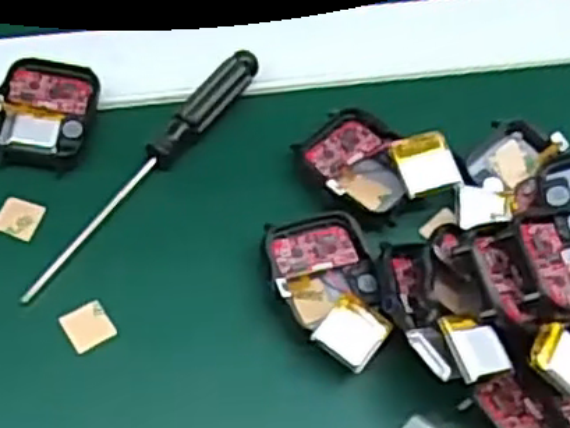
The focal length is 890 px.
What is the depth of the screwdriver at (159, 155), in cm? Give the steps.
Edge pixels: (254, 54), (19, 299)
True size parallel to the image plane: about 12.6 cm
Size in pixels = sqrt((254 - 19)^2 + (299 - 54)^2) = 339 px
Depth = focal length * true size / size in pixels = 890 * 12.6 / 339 = 33.1 cm
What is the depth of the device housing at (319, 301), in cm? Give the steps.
Edge pixels: (307, 217), (353, 372)
True size parallel to the image plane: about 5.5 cm
Size in pixels = sqrt((353 - 307)^2 + (372 - 217)^2) = 162 px
Depth = focal length * true size / size in pixels = 890 * 5.5 / 162 = 30.2 cm
